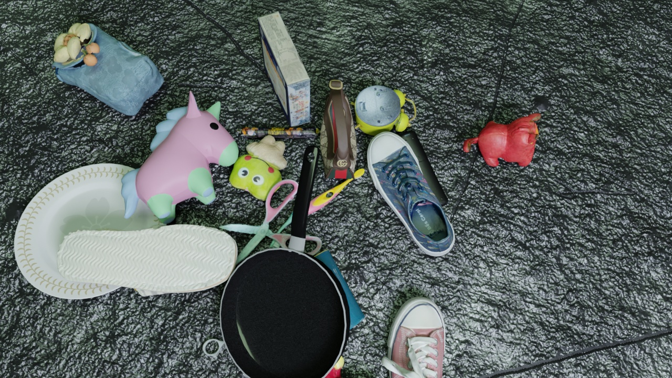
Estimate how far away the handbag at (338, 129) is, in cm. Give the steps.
Opposite edges: (337, 79), (337, 178)
True span ≈ 16.7 cm
Span in the image = 178 - 79 = 99 px
Focal length ≈ 480 px
Depth = focal length × true span / span in the image = 480 × 16.7 / 99 = 81.0 cm
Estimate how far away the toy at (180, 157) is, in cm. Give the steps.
Opposite edges: (219, 102), (126, 218)
True span ≈ 24.7 cm
Span in the image = √((219 - 126)² + (218 - 102)²) = 149 px
Depth = focal length × true span / span in the image = 480 × 24.7 / 149 = 79.6 cm
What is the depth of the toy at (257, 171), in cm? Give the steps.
Opposite edges: (272, 136), (244, 190)
True span ≈ 10.7 cm
Span in the image = √((272 - 244)² + (190 - 136)²) = 61 px
Depth = focal length × true span / span in the image = 480 × 10.7 / 61 = 84.2 cm
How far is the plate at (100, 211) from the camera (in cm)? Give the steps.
Opposite edges: (17, 225), (161, 225)
True span ≈ 24.0 cm
Span in the image = 161 - 17 = 144 px
Depth = focal length × true span / span in the image = 480 × 24.0 / 144 = 80.0 cm
